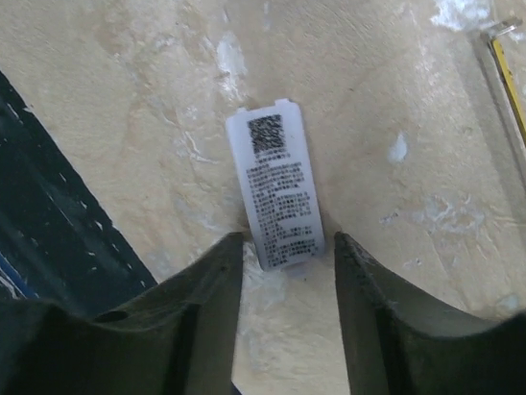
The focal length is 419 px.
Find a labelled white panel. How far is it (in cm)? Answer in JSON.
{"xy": [278, 185], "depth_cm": 14.5}
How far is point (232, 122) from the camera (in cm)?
13.7
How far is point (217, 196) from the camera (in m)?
0.15
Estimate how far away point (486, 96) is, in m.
0.13
